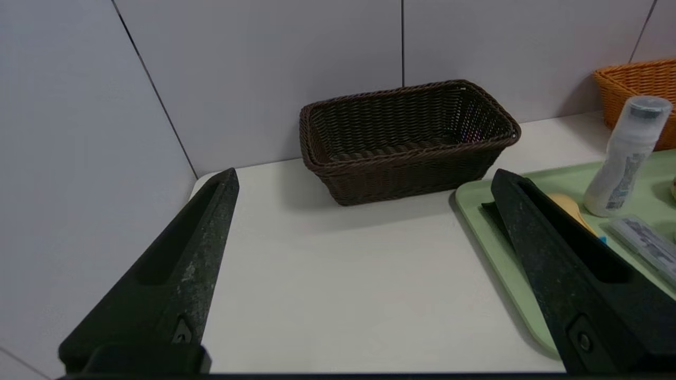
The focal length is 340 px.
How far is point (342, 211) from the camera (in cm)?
51.3
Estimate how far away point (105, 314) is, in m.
0.065
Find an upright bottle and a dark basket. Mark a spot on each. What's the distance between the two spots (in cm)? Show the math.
Upright bottle: at (623, 155), depth ≈ 37.7 cm
Dark basket: at (406, 140), depth ≈ 60.8 cm
Difference across the image ≈ 20.1 cm
Depth difference = 60.8 - 37.7 = 23.1 cm
Straight-line distance = sqrt(difference across the image^2 + depth difference^2) = sqrt(20.1^2 + 23.1^2) = 30.6 cm
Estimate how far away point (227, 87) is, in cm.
54.9
